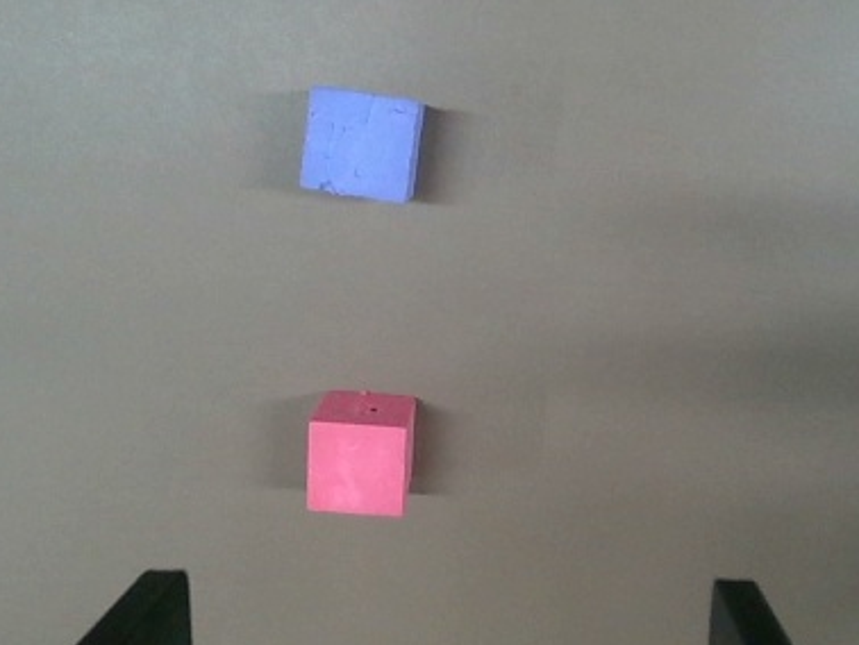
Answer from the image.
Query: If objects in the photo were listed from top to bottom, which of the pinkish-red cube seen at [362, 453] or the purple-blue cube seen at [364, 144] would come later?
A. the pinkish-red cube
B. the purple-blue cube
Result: A. the pinkish-red cube
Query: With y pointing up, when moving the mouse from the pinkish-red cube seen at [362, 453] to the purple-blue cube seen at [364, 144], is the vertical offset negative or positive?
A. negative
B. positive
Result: B. positive
